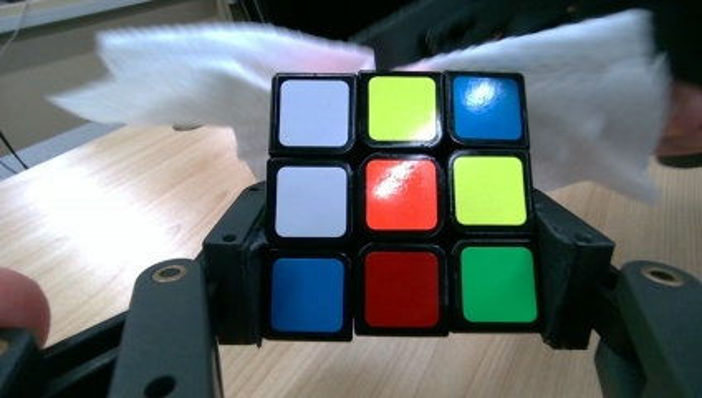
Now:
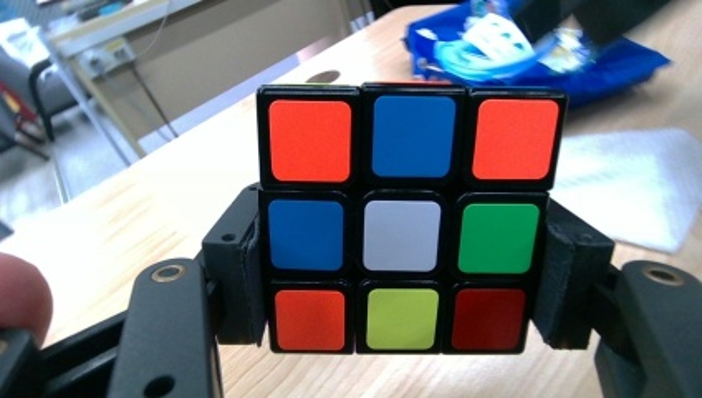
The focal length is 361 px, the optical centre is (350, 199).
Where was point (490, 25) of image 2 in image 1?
hidden
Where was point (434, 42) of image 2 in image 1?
hidden
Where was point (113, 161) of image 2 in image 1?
out of view
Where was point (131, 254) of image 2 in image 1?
out of view
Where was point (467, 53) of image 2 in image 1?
hidden
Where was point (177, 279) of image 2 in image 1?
on the gripper
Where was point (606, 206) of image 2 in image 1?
hidden
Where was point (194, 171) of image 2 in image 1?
[21, 221]
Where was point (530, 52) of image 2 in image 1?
hidden
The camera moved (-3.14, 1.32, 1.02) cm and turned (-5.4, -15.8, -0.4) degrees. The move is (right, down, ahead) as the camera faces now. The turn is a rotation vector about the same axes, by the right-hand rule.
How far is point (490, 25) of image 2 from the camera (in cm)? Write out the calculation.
In image 1: hidden, so can't triangulate
Estimated depth ≈ 32.3 cm
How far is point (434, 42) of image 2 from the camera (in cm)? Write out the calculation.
In image 1: hidden, so can't triangulate
Estimated depth ≈ 36.0 cm
